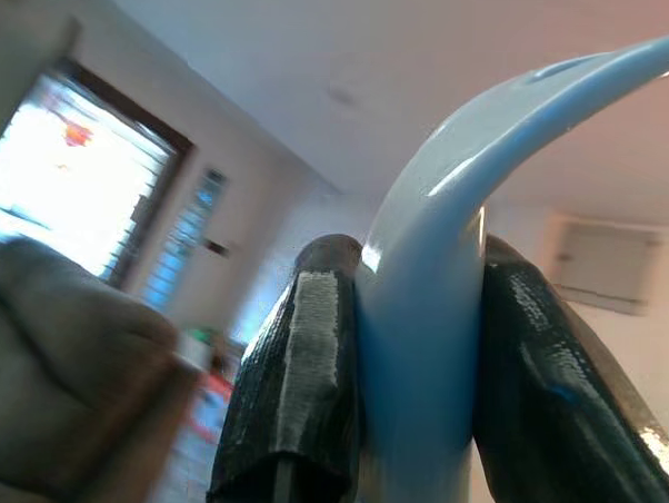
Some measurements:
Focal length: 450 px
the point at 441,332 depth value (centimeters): 6.7
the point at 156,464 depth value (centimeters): 92.5
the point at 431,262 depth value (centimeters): 6.4
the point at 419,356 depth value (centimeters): 6.8
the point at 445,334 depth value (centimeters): 6.7
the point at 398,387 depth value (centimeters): 7.0
